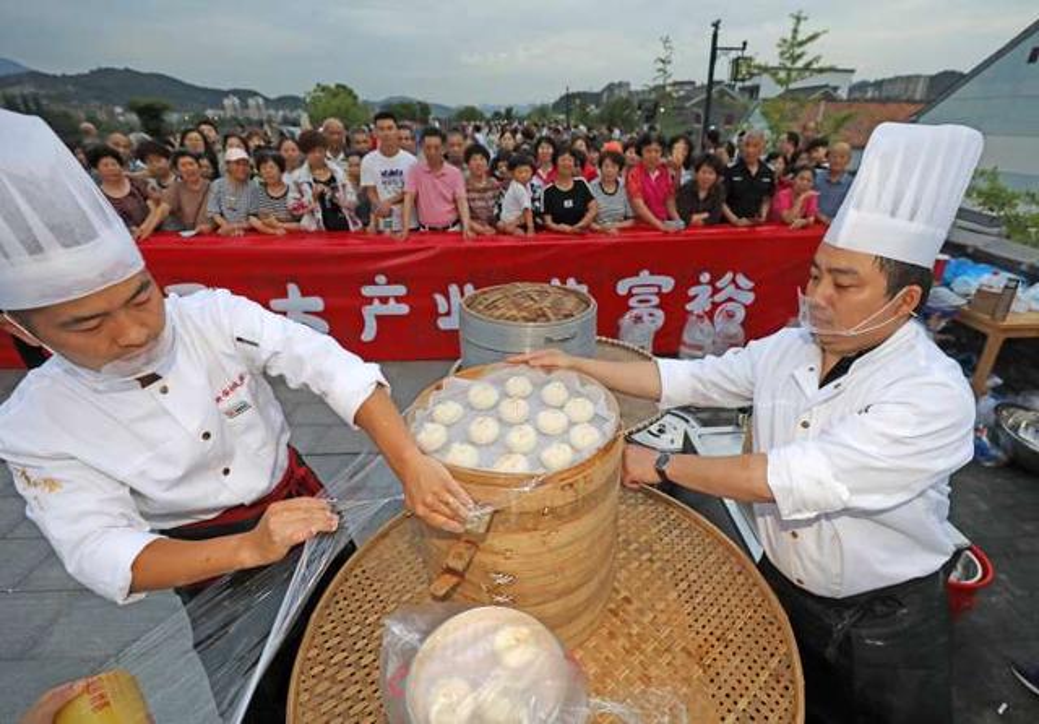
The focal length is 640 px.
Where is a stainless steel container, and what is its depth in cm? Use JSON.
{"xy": [525, 322], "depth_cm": 208.5}
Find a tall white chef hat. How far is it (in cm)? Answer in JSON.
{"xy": [906, 192], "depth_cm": 128.1}
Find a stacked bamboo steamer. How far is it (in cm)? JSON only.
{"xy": [534, 534], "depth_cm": 108.5}
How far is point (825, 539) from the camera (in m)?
1.361
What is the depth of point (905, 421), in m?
1.197
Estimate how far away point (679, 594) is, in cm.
140.1
